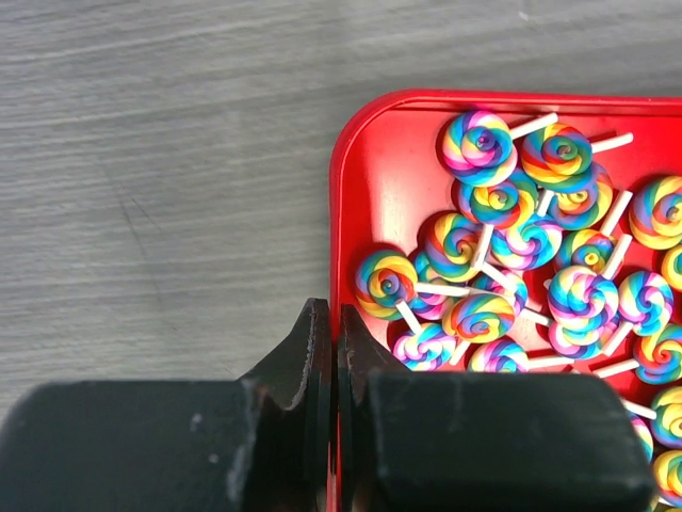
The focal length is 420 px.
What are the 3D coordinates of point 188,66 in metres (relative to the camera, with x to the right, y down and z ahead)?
(-0.059, -0.073, 0.158)

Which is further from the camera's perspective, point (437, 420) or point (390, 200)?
point (390, 200)

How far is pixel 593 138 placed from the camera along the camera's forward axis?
6.04 inches

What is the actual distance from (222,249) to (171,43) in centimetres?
8.1

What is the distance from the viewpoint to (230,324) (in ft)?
0.603

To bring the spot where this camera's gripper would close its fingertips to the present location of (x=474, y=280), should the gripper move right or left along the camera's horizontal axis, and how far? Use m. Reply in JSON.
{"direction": "right", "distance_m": 0.055}

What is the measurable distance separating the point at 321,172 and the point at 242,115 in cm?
3.7

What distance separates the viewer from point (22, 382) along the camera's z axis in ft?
0.636

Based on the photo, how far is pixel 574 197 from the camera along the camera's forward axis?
15.2cm

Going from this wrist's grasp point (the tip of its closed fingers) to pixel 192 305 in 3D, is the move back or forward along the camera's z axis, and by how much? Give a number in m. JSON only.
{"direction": "forward", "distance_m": 0.033}

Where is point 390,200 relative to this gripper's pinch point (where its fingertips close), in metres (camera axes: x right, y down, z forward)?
(0.022, -0.040, 0.008)

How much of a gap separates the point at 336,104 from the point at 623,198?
0.115 metres

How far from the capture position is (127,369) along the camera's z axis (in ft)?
0.626

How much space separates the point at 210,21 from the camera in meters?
0.154

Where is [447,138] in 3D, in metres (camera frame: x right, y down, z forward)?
(0.037, -0.043, 0.148)

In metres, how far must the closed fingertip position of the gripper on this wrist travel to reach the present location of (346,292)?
0.015

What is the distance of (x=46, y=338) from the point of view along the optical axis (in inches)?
7.40

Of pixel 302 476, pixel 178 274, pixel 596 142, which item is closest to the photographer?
pixel 302 476

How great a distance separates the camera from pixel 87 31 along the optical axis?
15.6 centimetres

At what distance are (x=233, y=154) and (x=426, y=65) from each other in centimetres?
8.1

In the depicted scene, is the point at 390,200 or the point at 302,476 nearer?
the point at 302,476

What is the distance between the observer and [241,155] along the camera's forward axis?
0.166 m

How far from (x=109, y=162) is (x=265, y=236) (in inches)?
2.74

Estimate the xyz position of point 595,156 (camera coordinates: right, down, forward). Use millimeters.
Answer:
(94, -38, 154)

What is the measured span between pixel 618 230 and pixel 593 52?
68mm

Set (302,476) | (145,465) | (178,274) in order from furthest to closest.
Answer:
(178,274) → (302,476) → (145,465)
